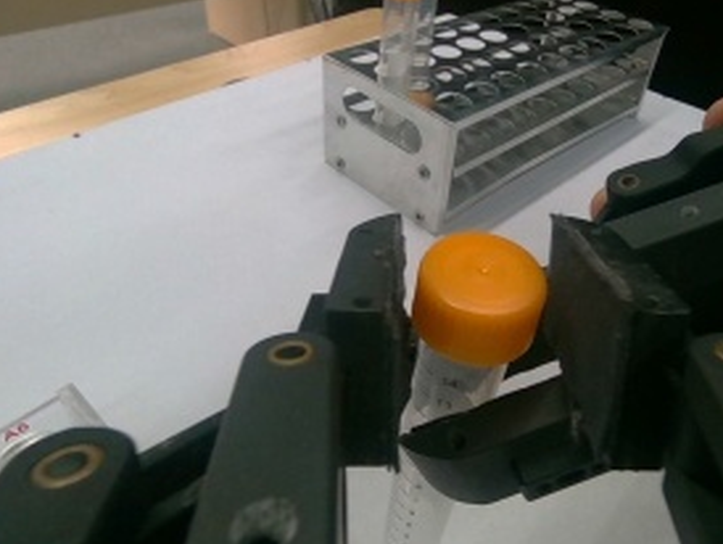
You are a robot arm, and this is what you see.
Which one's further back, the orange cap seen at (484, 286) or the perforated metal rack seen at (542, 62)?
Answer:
The perforated metal rack.
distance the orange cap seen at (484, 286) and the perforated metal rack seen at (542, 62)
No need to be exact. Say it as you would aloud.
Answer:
Twelve inches.
